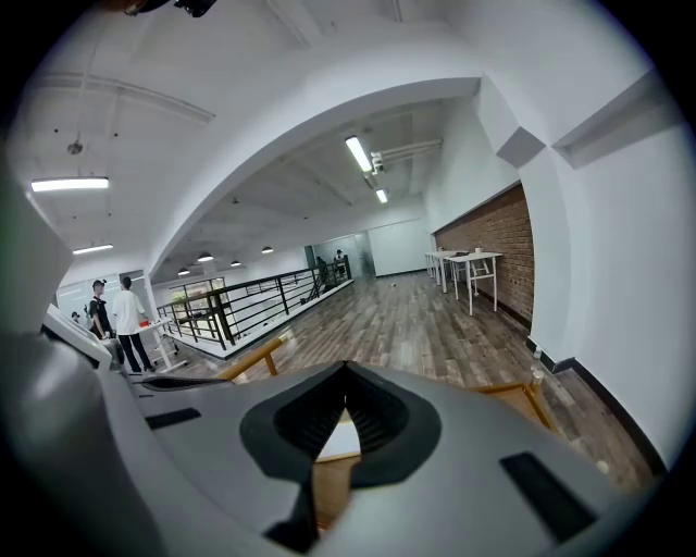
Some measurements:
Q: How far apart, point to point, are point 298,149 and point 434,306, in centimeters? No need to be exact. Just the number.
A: 348
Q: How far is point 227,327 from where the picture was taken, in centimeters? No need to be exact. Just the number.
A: 212
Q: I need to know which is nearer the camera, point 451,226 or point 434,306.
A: point 434,306
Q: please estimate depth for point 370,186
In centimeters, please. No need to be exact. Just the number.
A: 381
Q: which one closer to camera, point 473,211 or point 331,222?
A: point 473,211
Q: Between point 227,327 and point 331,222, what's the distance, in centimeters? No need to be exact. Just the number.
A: 429
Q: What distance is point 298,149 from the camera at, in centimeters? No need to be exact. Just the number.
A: 230
